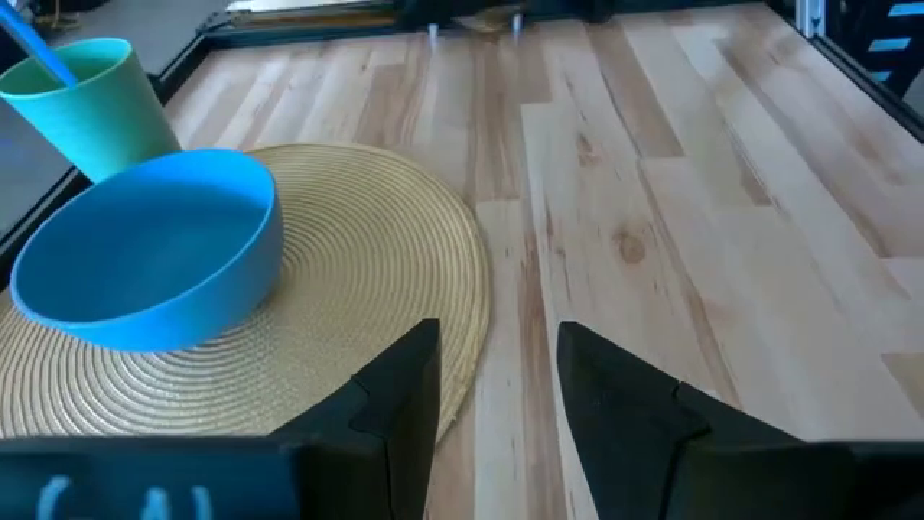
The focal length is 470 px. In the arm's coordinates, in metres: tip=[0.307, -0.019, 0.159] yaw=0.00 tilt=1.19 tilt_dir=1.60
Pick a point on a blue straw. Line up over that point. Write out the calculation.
Blue straw: pixel (31, 36)
Going straight down, the gripper lands: below the image
Offset right in the image ≈ -0.253 m
Offset up in the image ≈ 0.212 m
Image right, in the arm's axes = (cos(yaw), sin(yaw)) = (cos(0.00), sin(0.00)) = (1.000, 0.000)
Image up, in the arm's axes = (-sin(yaw), cos(yaw)) = (0.000, 1.000)
Move = offset right * image right + offset up * image up = -0.253 * (1.000, 0.000) + 0.212 * (0.000, 1.000) = (-0.253, 0.212) m
Goal = tip + move = (0.307, -0.019) + (-0.253, 0.212) = (0.054, 0.193) m
Length of the move = sqrt((-0.253)^2 + 0.212^2) = 0.330 m
Lined up before the move (within 0.02 m)? 0.330 >= 0.02, so no
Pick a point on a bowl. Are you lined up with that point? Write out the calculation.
Bowl: pixel (146, 267)
Going straight down, the gripper lands: below the image
Offset right in the image ≈ -0.245 m
Offset up in the image ≈ 0.172 m
Image right, in the arm's axes = (cos(yaw), sin(yaw)) = (cos(0.00), sin(0.00)) = (1.000, 0.000)
Image up, in the arm's axes = (-sin(yaw), cos(yaw)) = (0.000, 1.000)
Move = offset right * image right + offset up * image up = -0.245 * (1.000, 0.000) + 0.172 * (0.000, 1.000) = (-0.245, 0.172) m
Goal = tip + move = (0.307, -0.019) + (-0.245, 0.172) = (0.062, 0.153) m
Length of the move = sqrt((-0.245)^2 + 0.172^2) = 0.299 m
Lined up (within 0.02 m)? 0.299 >= 0.02, so no
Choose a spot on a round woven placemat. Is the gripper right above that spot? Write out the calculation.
Round woven placemat: pixel (383, 257)
Going straight down, the gripper lands: below the image
Offset right in the image ≈ -0.081 m
Offset up in the image ≈ 0.185 m
Image right, in the arm's axes = (cos(yaw), sin(yaw)) = (cos(0.00), sin(0.00)) = (1.000, 0.000)
Image up, in the arm's axes = (-sin(yaw), cos(yaw)) = (0.000, 1.000)
Move = offset right * image right + offset up * image up = -0.081 * (1.000, 0.000) + 0.185 * (0.000, 1.000) = (-0.081, 0.185) m
Goal = tip + move = (0.307, -0.019) + (-0.081, 0.185) = (0.226, 0.166) m
Length of the move = sqrt((-0.081)^2 + 0.185^2) = 0.202 m
Lined up (within 0.02 m)? 0.202 >= 0.02, so no
